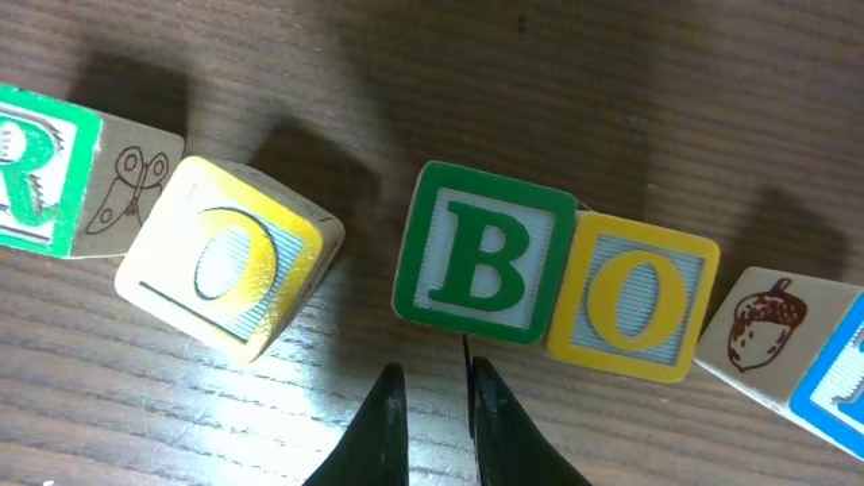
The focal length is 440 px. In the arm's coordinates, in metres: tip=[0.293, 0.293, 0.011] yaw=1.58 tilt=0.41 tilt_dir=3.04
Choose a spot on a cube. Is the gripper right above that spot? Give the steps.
Cube: pixel (490, 222)
Where the gripper would land: (423, 372)
Gap right in the image ≈ 0.011 m
Gap up in the image ≈ 0.039 m
Image right, in the arm's axes = (cos(yaw), sin(yaw)) = (cos(1.58), sin(1.58)) = (-0.009, 1.000)
Image up, in the arm's axes = (-sin(yaw), cos(yaw)) = (-1.000, -0.009)
Move = gap right × image right + gap up × image up = 0.011 × (-0.009, 1.000) + 0.039 × (-1.000, -0.009) = (-0.039, 0.011) m
New position = tip + move = (0.293, 0.293) + (-0.039, 0.011) = (0.254, 0.304) m
Distance to move = √((-0.039)² + 0.011²) = 0.041 m
Lined up (within 0.02 m)? 0.041 ≥ 0.02, so no
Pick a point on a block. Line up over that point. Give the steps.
Block: pixel (88, 162)
Where the gripper would land: (423, 372)
Gap right in the image ≈ -0.061 m
Gap up in the image ≈ 0.050 m
Image right, in the arm's axes = (cos(yaw), sin(yaw)) = (cos(1.58), sin(1.58)) = (-0.009, 1.000)
Image up, in the arm's axes = (-sin(yaw), cos(yaw)) = (-1.000, -0.009)
Move = gap right × image right + gap up × image up = -0.061 × (-0.009, 1.000) + 0.050 × (-1.000, -0.009) = (-0.049, -0.061) m
New position = tip + move = (0.293, 0.293) + (-0.049, -0.061) = (0.244, 0.232) m
Distance to move = √((-0.049)² + (-0.061)²) = 0.078 m
Lined up before moving (within 0.02 m)? 0.078 ≥ 0.02, so no
